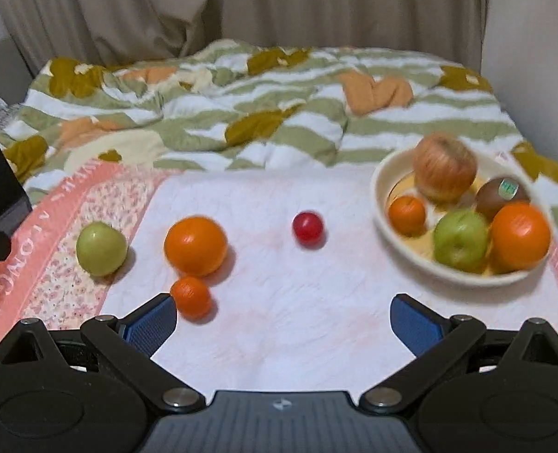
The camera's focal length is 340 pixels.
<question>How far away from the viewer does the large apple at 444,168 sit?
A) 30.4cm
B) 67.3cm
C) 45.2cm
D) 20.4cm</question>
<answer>A)</answer>
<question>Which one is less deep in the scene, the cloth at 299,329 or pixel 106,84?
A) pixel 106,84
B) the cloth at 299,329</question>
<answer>B)</answer>
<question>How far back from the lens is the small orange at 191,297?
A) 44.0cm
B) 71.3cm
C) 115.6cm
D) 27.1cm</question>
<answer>D)</answer>
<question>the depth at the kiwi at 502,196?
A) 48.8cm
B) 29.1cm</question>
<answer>B)</answer>
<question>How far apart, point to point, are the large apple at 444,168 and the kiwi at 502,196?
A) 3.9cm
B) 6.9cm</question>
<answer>B)</answer>
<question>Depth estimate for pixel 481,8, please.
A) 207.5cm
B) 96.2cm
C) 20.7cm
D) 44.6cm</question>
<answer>B)</answer>
